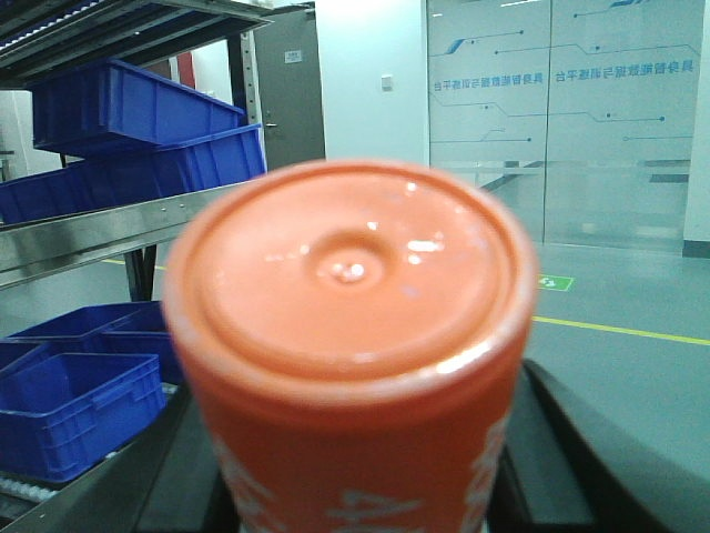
**Question:** I need to know: is point <307, 513> over 3 cm from the camera?
A: No
B: Yes
**Answer:** B

**Question:** I'd like to know which is nearer the camera: point <282, 340> or point <260, 168>.
A: point <282, 340>
B: point <260, 168>
**Answer:** A

**Question:** camera to point <492, 282> distance pls
A: 4.7 cm
B: 7.3 cm
**Answer:** B

